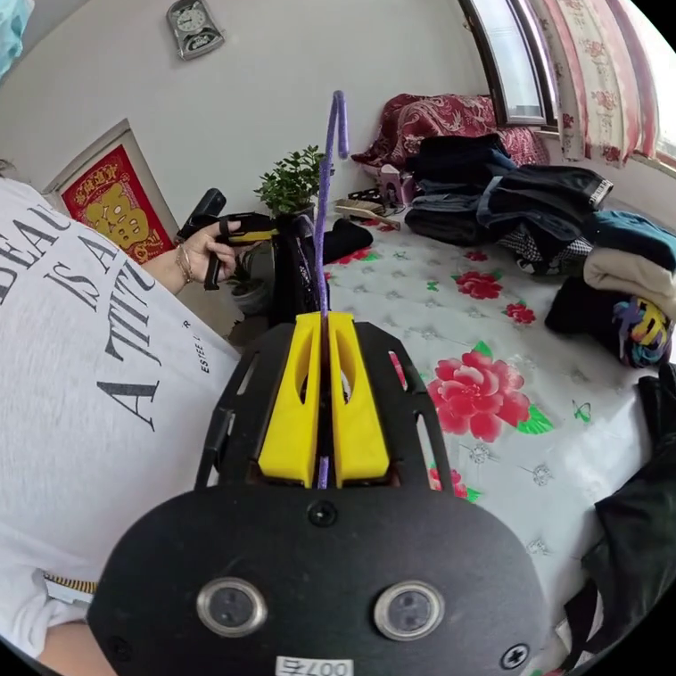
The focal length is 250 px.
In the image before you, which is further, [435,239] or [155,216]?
[155,216]

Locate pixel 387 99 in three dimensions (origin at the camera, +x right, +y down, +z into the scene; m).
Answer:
(0.373, -1.516, 1.151)

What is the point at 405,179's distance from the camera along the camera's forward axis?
111.4 cm

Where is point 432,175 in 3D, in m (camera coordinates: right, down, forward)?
(0.368, -0.589, 0.777)

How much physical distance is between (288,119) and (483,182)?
117.9cm

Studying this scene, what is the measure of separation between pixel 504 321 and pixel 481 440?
30.5 cm

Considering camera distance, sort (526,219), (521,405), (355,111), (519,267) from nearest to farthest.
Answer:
(521,405) → (526,219) → (519,267) → (355,111)

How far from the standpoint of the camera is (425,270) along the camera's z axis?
74.7 cm

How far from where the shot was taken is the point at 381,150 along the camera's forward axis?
1280 millimetres

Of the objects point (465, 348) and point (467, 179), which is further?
point (467, 179)

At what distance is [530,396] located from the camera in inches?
15.02

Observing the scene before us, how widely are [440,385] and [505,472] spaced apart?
196 millimetres

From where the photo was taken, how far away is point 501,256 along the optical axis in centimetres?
71.5

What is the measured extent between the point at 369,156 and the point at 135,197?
1.60m

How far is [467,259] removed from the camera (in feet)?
2.45

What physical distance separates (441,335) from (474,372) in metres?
0.12

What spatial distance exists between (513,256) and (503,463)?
676 mm

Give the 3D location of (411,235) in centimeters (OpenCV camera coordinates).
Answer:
(30.9, -41.1, 95.6)

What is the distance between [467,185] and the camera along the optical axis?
72.1 cm

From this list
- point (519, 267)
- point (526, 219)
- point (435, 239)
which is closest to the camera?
point (526, 219)

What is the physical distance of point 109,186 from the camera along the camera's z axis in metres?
1.04

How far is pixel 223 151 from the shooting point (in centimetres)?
111.3

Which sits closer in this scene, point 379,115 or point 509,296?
point 509,296
